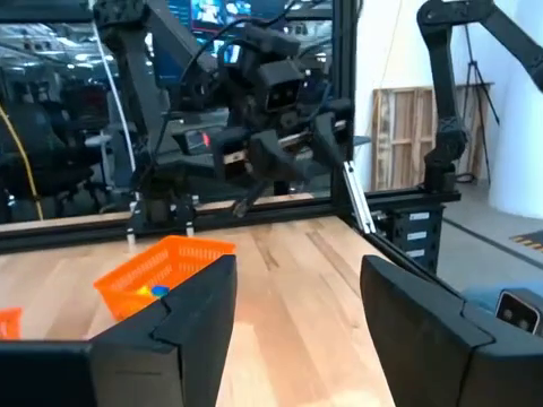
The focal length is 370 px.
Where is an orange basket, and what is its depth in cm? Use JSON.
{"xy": [171, 261], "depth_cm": 54.3}
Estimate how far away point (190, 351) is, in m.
0.064
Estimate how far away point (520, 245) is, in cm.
248.9
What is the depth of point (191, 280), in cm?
8.6
